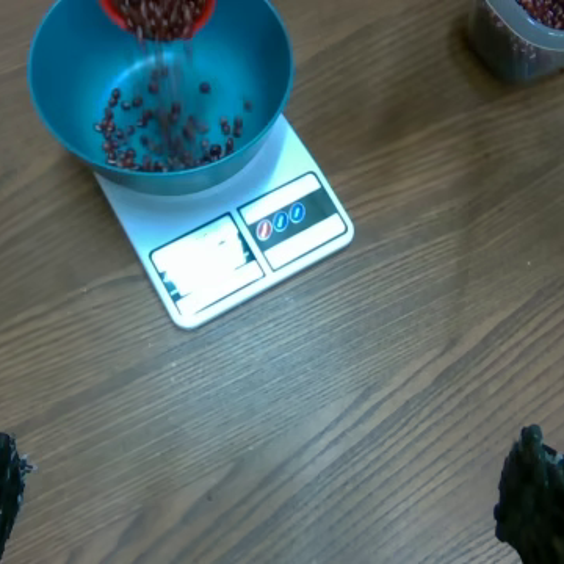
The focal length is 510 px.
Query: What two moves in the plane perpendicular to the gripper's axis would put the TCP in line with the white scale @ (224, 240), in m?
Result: Left by 0.033 meters and down by 0.065 meters
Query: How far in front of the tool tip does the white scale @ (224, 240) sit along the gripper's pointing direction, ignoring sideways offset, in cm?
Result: 27.9 centimeters
